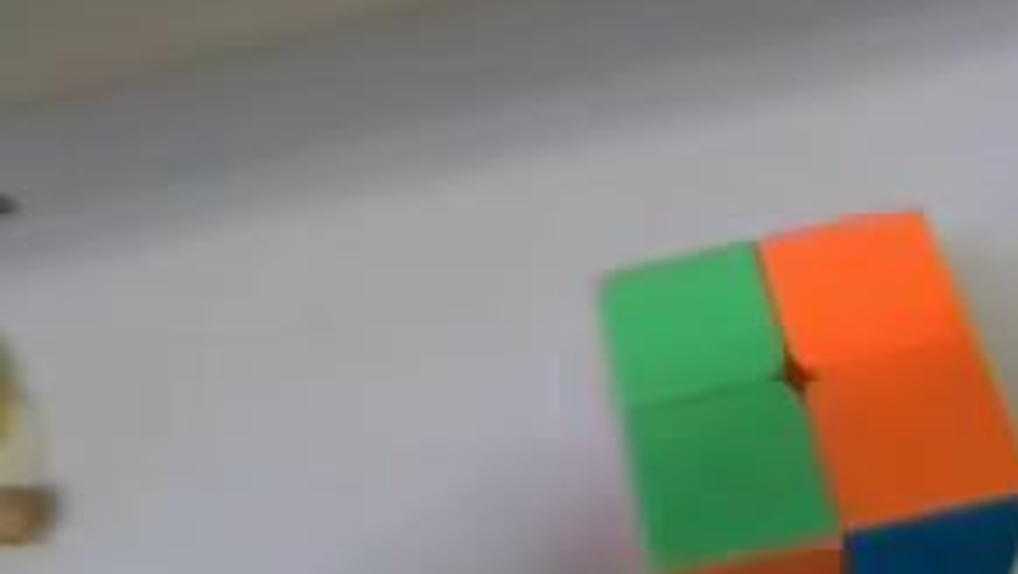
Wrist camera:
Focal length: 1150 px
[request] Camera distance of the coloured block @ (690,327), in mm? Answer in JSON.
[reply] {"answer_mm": 170}
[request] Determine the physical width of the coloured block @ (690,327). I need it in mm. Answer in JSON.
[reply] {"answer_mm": 25}
